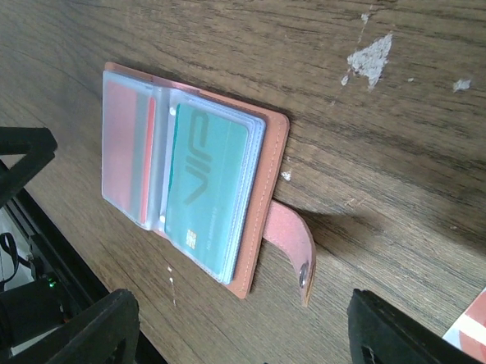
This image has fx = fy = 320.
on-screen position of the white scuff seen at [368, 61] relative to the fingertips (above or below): Above.
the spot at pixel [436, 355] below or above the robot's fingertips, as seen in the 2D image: Below.
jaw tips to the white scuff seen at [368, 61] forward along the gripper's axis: 5.6 centimeters.
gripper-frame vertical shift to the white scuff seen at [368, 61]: Up by 6.6 centimeters.
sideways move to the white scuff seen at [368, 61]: Right by 4.6 centimeters.
